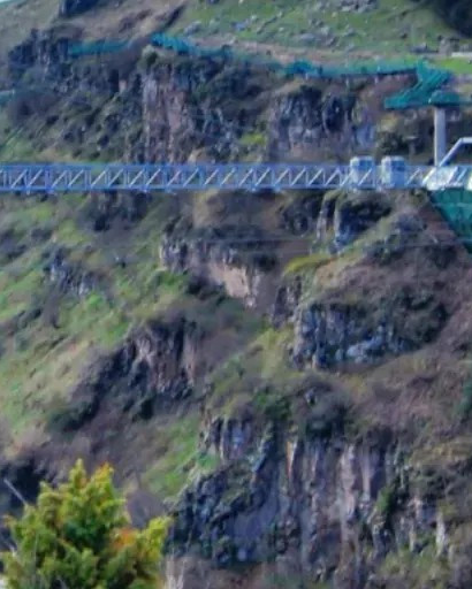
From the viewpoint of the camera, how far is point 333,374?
36.0m

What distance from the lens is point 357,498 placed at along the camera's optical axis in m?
33.5

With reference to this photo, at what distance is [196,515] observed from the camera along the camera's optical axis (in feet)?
118

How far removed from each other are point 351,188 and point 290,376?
18.1 feet

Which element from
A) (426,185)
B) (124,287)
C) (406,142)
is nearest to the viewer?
(426,185)

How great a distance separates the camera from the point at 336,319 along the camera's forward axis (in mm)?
36395

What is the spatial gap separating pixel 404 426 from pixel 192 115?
22.7m

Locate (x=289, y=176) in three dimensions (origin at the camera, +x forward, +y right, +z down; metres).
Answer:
(41.28, 1.65, -3.65)

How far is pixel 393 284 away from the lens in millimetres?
36401

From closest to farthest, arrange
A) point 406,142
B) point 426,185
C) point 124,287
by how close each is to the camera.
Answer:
point 426,185 → point 406,142 → point 124,287

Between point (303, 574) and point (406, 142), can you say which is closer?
point (303, 574)

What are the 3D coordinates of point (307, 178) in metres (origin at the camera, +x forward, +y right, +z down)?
(39.65, 2.13, -3.44)

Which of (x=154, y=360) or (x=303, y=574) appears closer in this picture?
(x=303, y=574)

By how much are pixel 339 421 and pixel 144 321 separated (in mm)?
11488

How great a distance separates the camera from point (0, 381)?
1917 inches

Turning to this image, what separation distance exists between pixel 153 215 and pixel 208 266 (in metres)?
8.55

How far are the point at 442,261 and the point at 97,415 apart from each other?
12.8 metres

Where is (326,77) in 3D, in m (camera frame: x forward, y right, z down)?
(46.11, 3.12, -7.51)

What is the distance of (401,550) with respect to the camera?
103 feet

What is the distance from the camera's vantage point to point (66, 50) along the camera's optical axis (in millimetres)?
69639

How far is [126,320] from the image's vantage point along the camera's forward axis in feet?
153

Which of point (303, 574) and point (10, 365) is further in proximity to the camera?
point (10, 365)

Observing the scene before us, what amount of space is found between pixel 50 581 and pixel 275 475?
3143 centimetres
